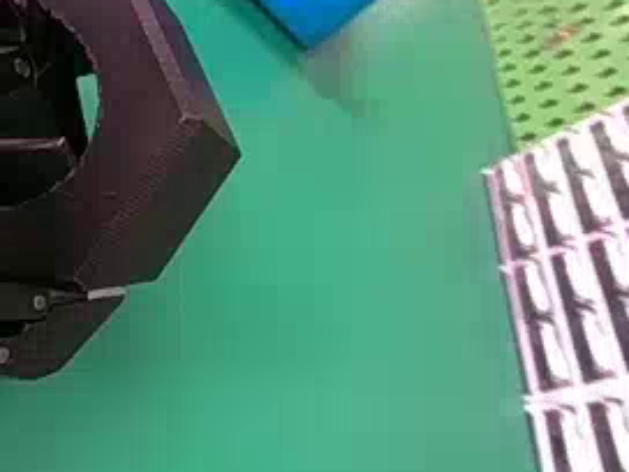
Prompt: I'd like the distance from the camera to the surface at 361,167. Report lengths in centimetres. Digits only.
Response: 44.0

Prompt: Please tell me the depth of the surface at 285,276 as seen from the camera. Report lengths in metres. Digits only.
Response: 0.313

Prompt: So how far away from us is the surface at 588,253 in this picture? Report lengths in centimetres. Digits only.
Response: 53.5

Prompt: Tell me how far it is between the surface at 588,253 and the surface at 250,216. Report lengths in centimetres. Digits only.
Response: 40.8

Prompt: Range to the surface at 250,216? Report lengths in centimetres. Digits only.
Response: 30.9

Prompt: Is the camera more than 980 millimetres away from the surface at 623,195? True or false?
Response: False.

